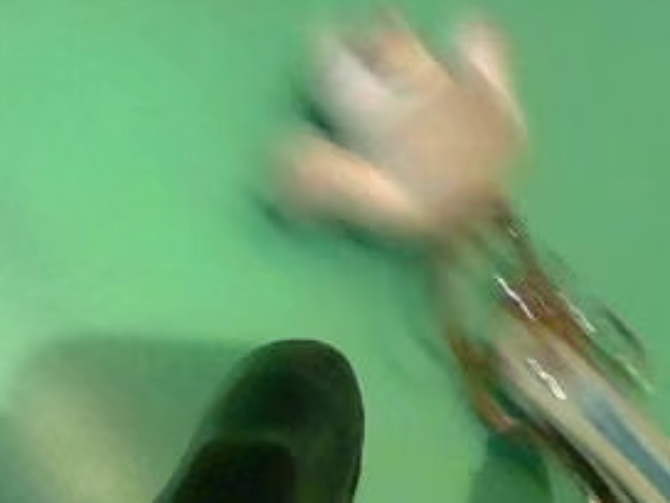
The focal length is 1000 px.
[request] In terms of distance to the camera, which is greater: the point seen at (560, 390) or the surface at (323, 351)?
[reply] the point seen at (560, 390)
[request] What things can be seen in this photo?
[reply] A blurry, pale hand-like shape, brown strands with shiny bits beside it, and a dark rounded tip lie over a green surface.
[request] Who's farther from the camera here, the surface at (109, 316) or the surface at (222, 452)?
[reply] the surface at (109, 316)
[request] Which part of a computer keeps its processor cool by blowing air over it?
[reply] The cooling fan
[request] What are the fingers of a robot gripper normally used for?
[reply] Grasping and holding objects
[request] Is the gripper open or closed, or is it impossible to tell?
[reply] It is impossible to tell, because the view doesn't clearly show both sides of the gripper.
